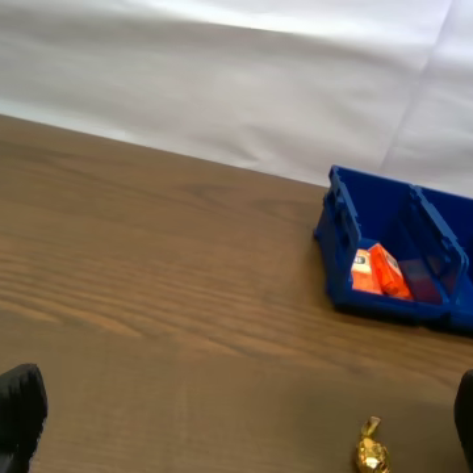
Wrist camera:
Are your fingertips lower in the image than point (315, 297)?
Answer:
Yes.
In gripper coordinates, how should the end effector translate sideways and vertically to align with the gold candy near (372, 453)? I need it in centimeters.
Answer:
The sideways and vertical offset from the gripper's axis to the gold candy near (372, 453) is 7.5 centimeters right and 16.6 centimeters down.
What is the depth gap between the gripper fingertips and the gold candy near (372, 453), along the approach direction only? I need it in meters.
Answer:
Depth-wise, along the approach, the gold candy near (372, 453) lies in front of the fingers by 0.111 meters.
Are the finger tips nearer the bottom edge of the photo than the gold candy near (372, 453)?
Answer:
No.
